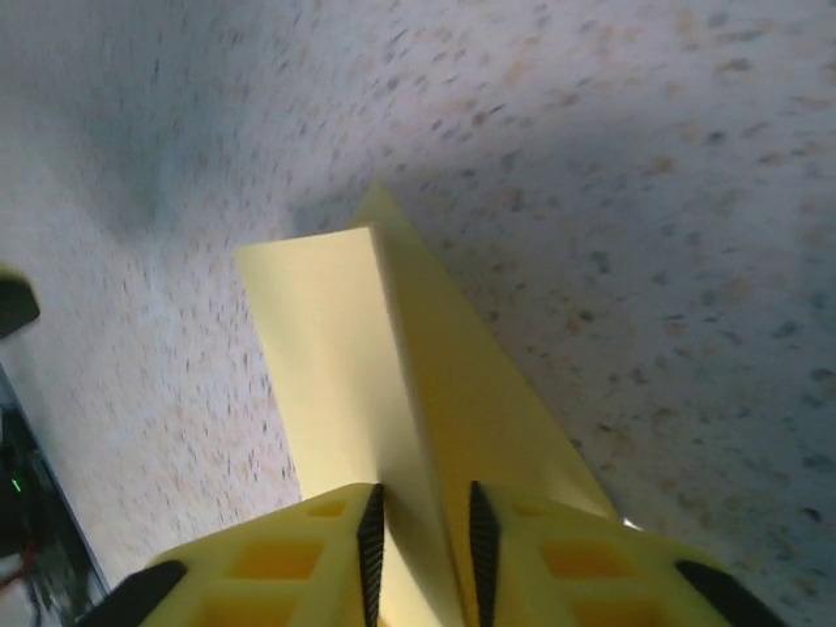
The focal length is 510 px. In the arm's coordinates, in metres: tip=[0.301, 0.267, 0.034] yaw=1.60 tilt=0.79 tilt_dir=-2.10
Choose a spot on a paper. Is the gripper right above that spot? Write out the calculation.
Paper: at (380, 367)
Spot straight below the gripper: (427, 508)
Offset right in the picture ≈ -0.002 m
Offset up in the picture ≈ 0.027 m
Picture right, in the arm's axes = (cos(yaw), sin(yaw)) = (cos(1.60), sin(1.60)) = (-0.029, 1.000)
Picture up, in the arm's axes = (-sin(yaw), cos(yaw)) = (-1.000, -0.029)
Move = offset right × picture right + offset up × picture up = -0.002 × (-0.029, 1.000) + 0.027 × (-1.000, -0.029) = (-0.027, -0.003) m
Goal = tip + move = (0.301, 0.267) + (-0.027, -0.003) = (0.274, 0.264) m
Distance to move = √((-0.027)² + (-0.003)²) = 0.027 m
Lined up (within 0.02 m)? 0.027 ≥ 0.02, so no
